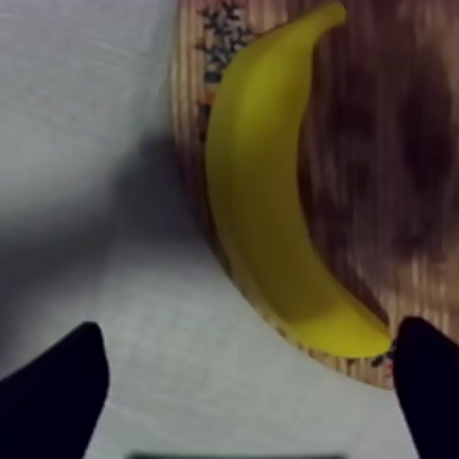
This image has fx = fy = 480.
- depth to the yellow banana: 148 mm
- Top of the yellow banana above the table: 41 mm
